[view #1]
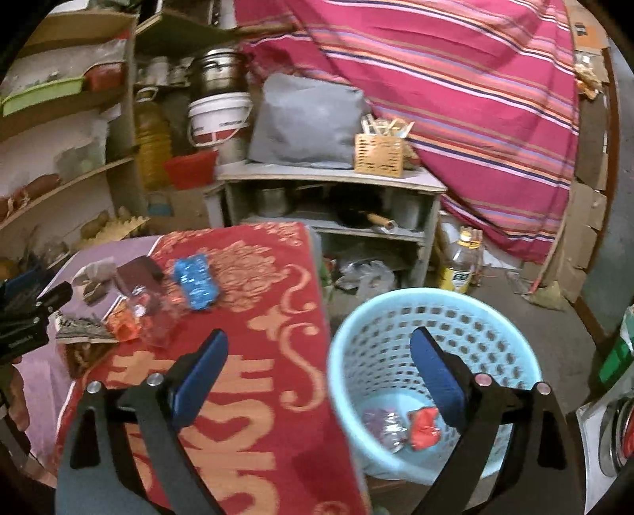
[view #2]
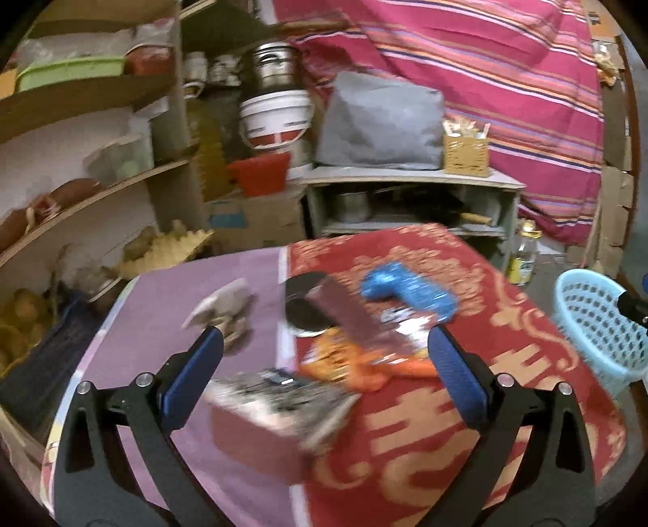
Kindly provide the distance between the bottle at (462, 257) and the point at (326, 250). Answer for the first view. about 61.0 centimeters
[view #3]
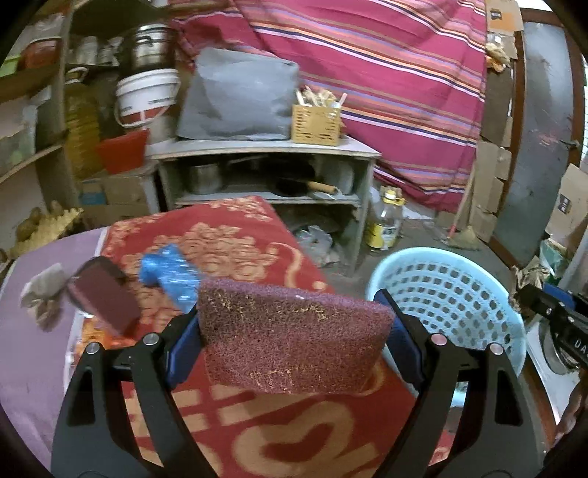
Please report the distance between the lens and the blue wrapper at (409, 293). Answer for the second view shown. about 28.9 centimeters
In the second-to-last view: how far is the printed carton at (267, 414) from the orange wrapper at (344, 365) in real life about 10.0 centimeters
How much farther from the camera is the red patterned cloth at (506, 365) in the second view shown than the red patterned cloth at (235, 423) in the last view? 6.5 centimeters
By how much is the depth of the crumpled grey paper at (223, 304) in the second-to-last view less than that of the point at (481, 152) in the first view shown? 55.2 centimeters
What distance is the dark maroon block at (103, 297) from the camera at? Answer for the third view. about 17.7 centimeters
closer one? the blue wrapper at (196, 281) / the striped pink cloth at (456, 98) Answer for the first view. the blue wrapper
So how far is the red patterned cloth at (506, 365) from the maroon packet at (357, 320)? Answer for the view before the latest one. about 17.8 centimeters
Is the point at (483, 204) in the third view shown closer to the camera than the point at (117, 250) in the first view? no
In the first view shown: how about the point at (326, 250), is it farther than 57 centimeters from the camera yes
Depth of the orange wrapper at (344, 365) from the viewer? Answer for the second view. about 22.0 centimeters
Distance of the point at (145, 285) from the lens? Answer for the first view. about 29.7 centimeters
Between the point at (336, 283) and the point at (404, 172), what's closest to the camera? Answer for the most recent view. the point at (336, 283)
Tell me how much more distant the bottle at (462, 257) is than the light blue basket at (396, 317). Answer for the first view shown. about 61.6 centimeters
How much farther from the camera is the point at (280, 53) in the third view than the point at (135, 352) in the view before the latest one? 50.9 centimeters
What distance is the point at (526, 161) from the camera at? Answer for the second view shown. about 84.4 centimeters
